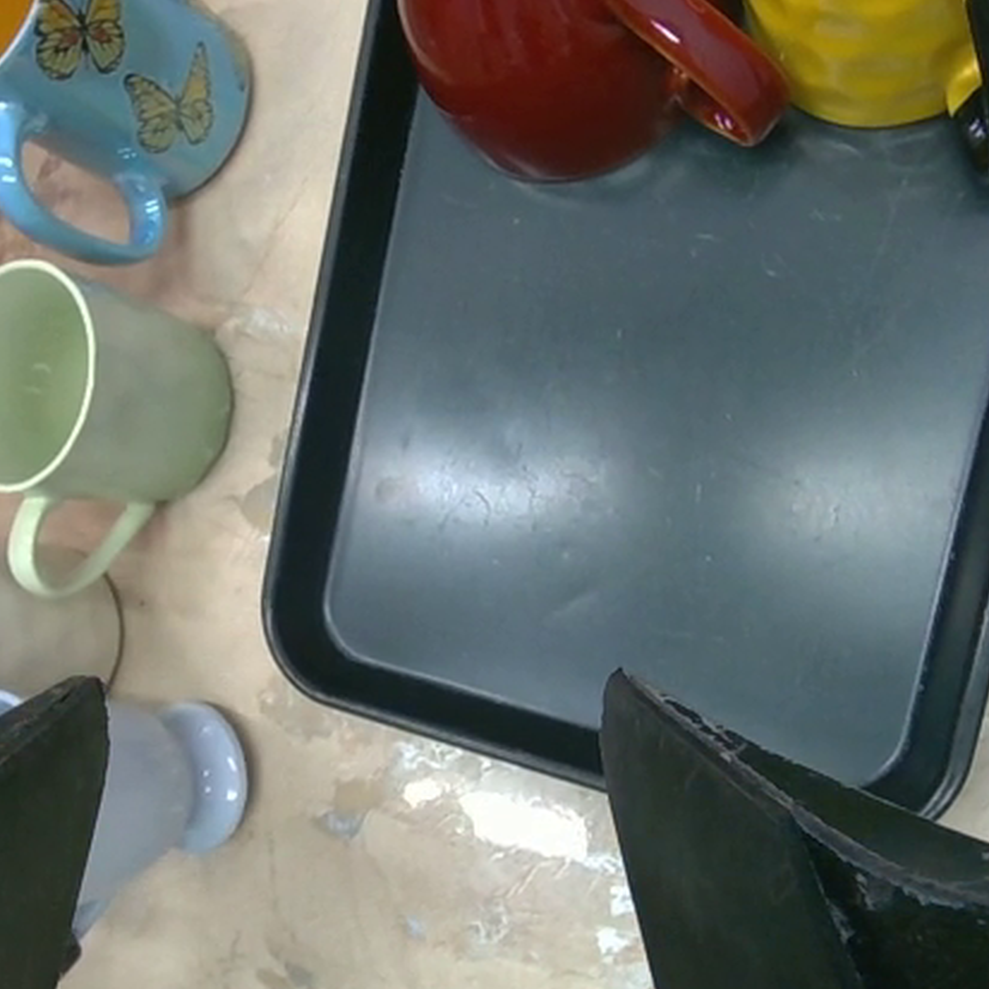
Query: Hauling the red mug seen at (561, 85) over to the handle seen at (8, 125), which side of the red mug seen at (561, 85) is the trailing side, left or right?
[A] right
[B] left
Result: A
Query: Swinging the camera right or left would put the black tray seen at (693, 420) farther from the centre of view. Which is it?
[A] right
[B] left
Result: B
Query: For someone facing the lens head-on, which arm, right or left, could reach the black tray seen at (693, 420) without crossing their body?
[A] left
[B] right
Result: A
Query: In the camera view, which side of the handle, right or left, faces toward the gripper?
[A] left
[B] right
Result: B
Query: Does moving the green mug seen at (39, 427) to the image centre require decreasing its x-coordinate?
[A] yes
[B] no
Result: B
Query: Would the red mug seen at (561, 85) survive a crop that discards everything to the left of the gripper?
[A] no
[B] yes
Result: B
